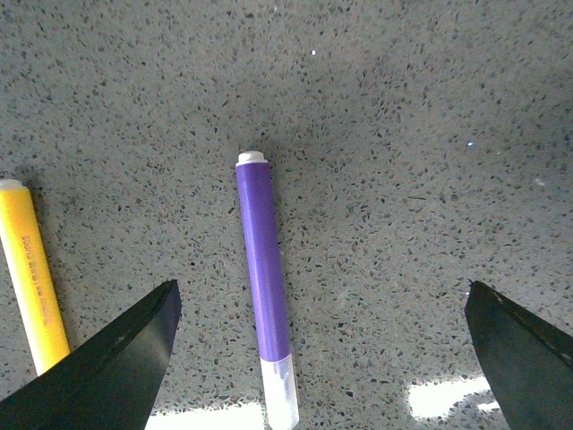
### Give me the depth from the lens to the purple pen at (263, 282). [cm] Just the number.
16.4

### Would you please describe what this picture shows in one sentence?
A purple pen-like object with white ends and part of a yellow one lie on a speckled grey surface, with two dark gripper fingers at the lower edges and white patches along the bottom.

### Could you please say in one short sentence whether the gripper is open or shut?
The gripper is open.

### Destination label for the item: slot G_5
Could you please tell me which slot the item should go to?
Slot G_5

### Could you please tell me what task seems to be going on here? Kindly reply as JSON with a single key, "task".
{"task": "positioning the gripper over a purple pen, apparently to pick it up"}

